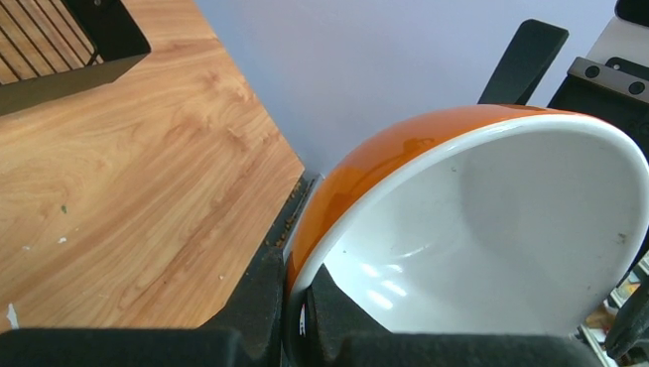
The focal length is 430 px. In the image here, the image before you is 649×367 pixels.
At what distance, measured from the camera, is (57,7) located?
382 mm

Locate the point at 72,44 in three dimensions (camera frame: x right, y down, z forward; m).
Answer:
(-0.232, -0.129, 0.384)

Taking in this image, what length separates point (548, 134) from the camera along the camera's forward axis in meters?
0.129

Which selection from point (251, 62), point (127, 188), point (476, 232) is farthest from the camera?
point (251, 62)

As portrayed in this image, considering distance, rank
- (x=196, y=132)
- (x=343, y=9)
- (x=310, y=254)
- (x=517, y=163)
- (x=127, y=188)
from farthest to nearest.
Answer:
(x=343, y=9) → (x=196, y=132) → (x=127, y=188) → (x=517, y=163) → (x=310, y=254)

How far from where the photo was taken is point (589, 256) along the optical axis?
0.149 meters

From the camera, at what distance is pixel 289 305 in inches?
4.11

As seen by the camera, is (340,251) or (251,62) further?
(251,62)

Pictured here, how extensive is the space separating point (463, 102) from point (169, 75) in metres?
0.465

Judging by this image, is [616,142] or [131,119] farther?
[131,119]

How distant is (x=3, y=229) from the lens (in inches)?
9.96

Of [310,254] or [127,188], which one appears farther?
[127,188]

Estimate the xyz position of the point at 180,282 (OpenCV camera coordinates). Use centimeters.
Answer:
(-12.8, 8.7, 36.7)

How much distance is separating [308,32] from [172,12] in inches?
8.70

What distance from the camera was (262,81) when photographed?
75.4 cm

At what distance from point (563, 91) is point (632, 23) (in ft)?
0.135

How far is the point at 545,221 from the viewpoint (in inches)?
6.01

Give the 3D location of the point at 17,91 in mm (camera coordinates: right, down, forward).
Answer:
(-186, -56, 249)

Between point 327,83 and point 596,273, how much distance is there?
631mm

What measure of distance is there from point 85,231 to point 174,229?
3.69 inches

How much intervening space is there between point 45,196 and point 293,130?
0.519m

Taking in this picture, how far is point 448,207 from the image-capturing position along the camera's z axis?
0.524 feet

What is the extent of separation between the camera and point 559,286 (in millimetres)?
157
